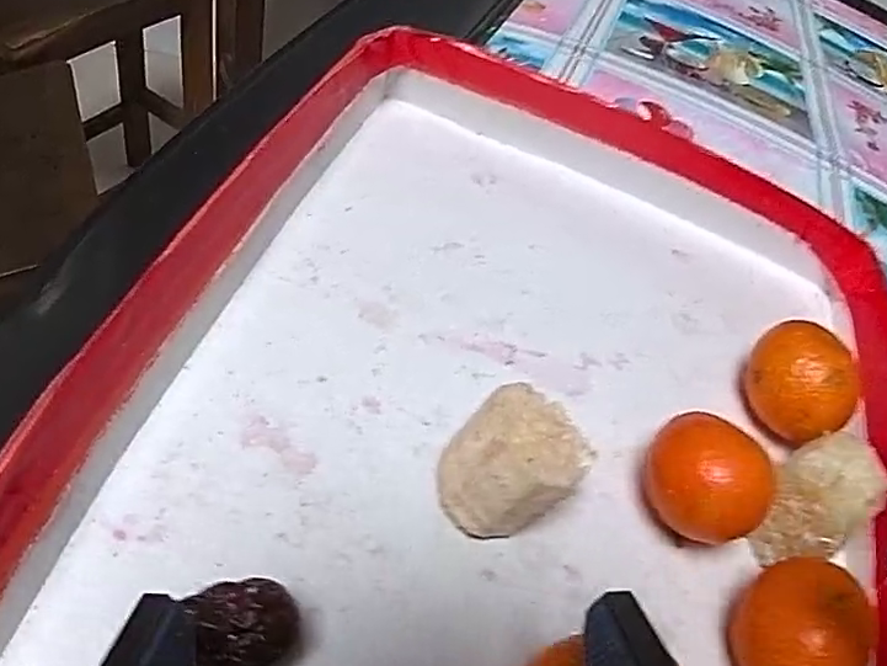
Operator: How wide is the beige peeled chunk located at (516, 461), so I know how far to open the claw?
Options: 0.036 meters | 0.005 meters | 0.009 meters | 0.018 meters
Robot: 0.036 meters
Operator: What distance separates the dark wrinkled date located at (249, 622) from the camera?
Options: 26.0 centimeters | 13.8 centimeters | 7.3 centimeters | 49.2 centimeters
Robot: 13.8 centimeters
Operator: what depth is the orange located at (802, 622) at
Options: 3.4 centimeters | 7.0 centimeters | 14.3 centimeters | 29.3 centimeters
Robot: 14.3 centimeters
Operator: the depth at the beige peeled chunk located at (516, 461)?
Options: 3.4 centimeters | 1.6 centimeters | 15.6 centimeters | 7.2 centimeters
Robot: 15.6 centimeters
